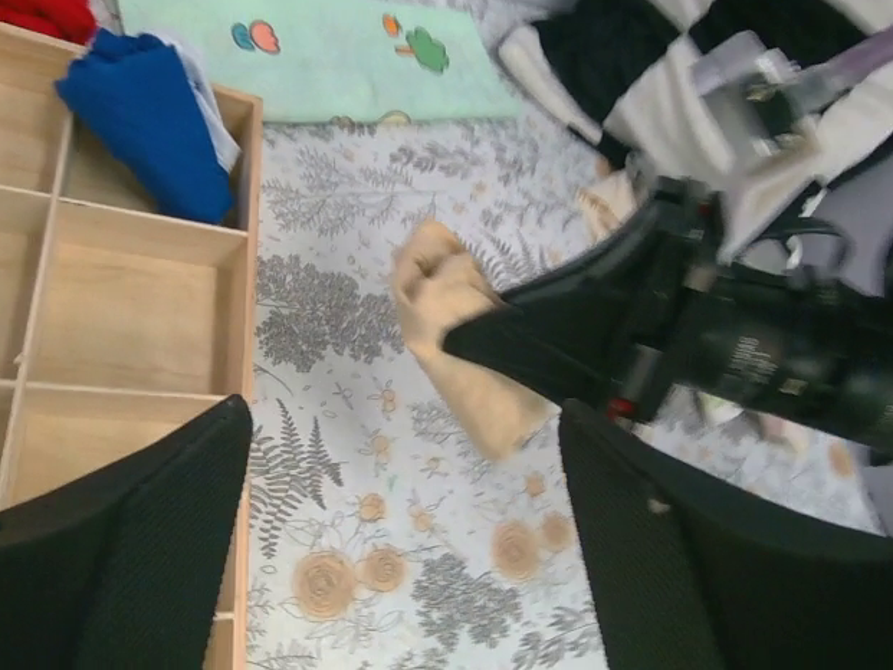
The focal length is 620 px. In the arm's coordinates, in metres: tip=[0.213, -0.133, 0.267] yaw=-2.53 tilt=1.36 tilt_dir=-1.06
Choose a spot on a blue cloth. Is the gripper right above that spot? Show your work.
Blue cloth: pixel (122, 88)
Going straight down, the gripper lands at: (209, 542)
Error right in the image ≈ -0.098 m
Error up in the image ≈ 0.228 m
Image right, in the arm's axes = (cos(yaw), sin(yaw)) = (cos(-2.53), sin(-2.53)) = (-0.819, -0.574)
Image up, in the arm's axes = (-sin(yaw), cos(yaw)) = (0.574, -0.819)
Move = error right · image right + error up · image up = -0.098 · (-0.819, -0.574) + 0.228 · (0.574, -0.819) = (0.211, -0.130) m
New position = tip + move = (0.213, -0.133) + (0.211, -0.130) = (0.424, -0.263) m
Length of the move = √(0.211² + (-0.130)²) = 0.248 m
Lined up (within 0.02 m)? 0.248 ≥ 0.02, so no
